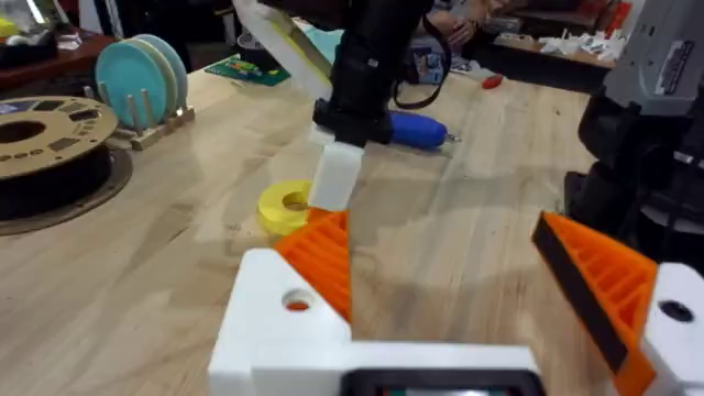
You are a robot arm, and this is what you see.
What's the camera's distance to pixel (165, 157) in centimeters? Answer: Its depth is about 54.2 cm.
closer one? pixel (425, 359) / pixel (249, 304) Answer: Pretty sure it's pixel (425, 359).
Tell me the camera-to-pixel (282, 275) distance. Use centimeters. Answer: 14.1 cm, roughly.
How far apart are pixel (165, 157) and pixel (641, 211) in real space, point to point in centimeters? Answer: Around 56.7 cm, point to point.
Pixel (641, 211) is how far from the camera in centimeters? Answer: I'd say 40.8 cm.
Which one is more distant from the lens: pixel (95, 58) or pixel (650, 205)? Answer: Farther: pixel (95, 58)
